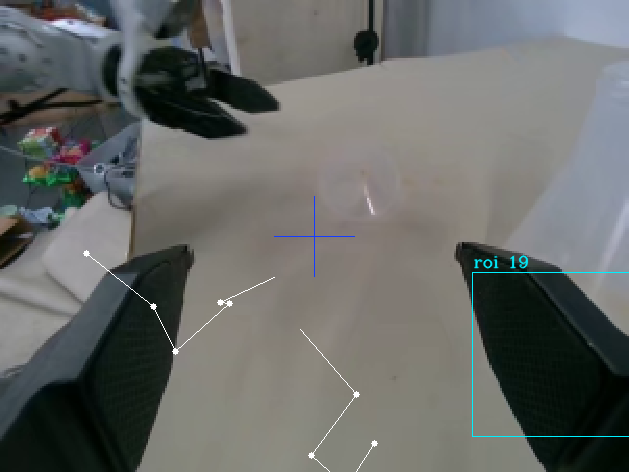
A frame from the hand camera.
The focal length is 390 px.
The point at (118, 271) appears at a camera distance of seven centimetres.
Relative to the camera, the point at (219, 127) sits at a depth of thirty-one centimetres.
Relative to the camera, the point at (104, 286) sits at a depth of seven centimetres.
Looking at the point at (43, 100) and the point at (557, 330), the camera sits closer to the point at (557, 330).
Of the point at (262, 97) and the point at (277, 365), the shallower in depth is the point at (277, 365).
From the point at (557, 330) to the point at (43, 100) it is thirty-eight centimetres.
